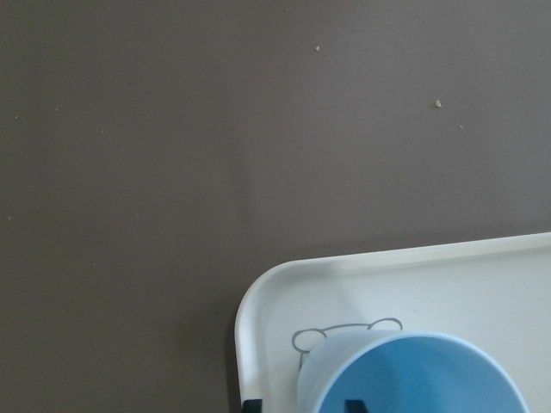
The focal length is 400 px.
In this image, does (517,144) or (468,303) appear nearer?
(468,303)

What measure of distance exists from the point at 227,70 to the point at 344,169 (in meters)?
0.089

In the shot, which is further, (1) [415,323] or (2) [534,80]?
(2) [534,80]

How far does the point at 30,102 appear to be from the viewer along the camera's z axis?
219 mm

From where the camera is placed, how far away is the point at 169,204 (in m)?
0.217

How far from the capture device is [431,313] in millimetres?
220

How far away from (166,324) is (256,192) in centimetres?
8.4

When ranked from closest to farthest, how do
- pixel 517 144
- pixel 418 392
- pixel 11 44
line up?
pixel 418 392 < pixel 11 44 < pixel 517 144

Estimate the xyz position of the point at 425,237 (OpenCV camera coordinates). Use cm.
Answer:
(8.5, 1.6, 22.8)

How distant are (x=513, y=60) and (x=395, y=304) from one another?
0.173 m

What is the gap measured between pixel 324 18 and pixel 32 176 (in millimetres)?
190

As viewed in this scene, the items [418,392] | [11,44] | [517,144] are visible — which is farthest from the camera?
[517,144]

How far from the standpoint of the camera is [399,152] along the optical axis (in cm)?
23.5

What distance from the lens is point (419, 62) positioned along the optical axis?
0.807 ft

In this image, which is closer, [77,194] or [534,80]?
[77,194]

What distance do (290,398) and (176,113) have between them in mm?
166

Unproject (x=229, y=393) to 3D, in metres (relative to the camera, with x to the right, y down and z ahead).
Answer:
(-0.024, 0.094, 0.204)

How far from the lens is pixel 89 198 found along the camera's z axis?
0.700 feet

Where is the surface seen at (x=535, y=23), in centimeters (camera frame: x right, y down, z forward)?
(16.9, -12.1, 26.0)

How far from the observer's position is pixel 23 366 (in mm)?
197

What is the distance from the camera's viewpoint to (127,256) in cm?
21.0

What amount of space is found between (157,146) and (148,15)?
80mm

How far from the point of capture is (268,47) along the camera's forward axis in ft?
0.780
